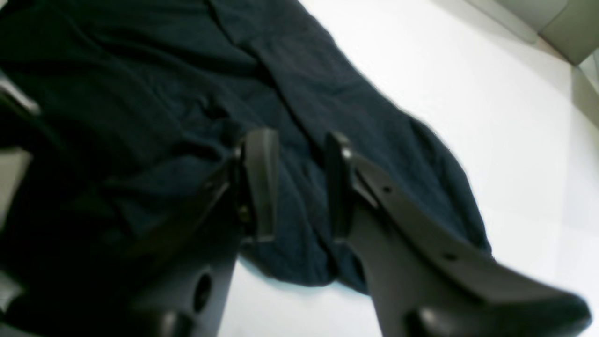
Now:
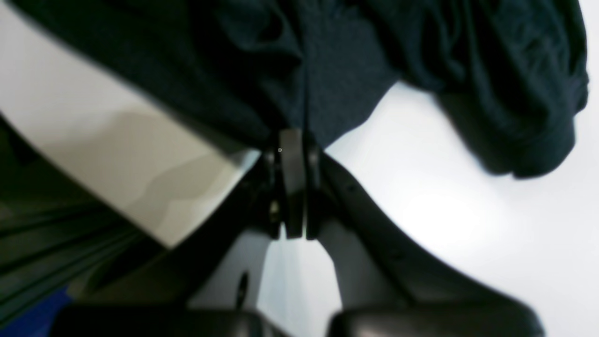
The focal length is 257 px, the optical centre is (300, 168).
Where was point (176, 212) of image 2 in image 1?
out of view
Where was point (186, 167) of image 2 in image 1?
out of view
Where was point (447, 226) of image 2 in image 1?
out of view
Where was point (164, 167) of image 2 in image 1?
out of view
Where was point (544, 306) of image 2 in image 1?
out of view
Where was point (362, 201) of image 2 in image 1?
on the gripper
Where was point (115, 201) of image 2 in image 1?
out of view
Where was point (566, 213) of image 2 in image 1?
out of view
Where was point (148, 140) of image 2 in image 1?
out of view
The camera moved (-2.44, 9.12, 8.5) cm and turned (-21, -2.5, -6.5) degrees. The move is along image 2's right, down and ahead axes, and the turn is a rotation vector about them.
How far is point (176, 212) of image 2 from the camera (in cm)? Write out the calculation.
Match in image 1: out of view, so can't triangulate
Estimated depth ≈ 13.6 cm
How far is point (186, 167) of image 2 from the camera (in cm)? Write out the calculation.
Match in image 1: out of view, so can't triangulate
Estimated depth ≈ 13.8 cm
